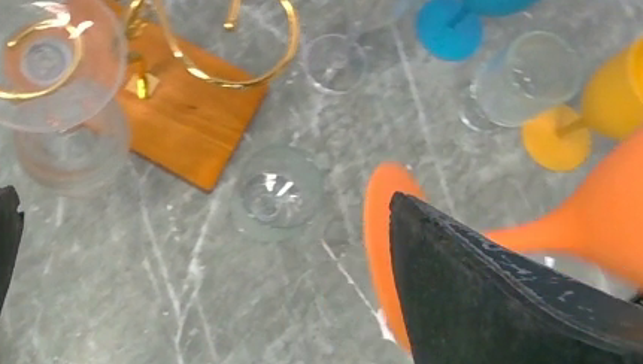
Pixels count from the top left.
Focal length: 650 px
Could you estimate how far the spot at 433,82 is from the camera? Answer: Around 68.2 cm
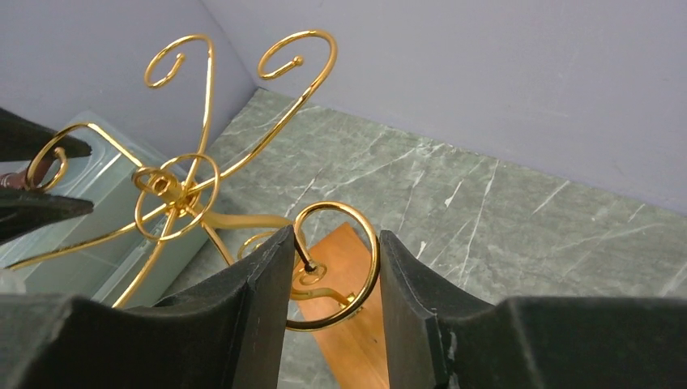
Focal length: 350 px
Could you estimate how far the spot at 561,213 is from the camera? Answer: Around 43.6 cm
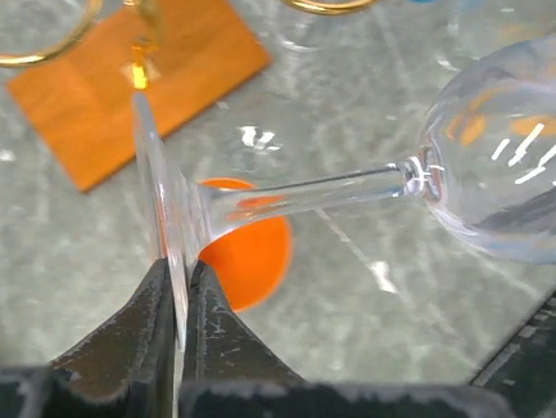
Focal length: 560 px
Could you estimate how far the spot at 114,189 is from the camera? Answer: Around 48.8 cm
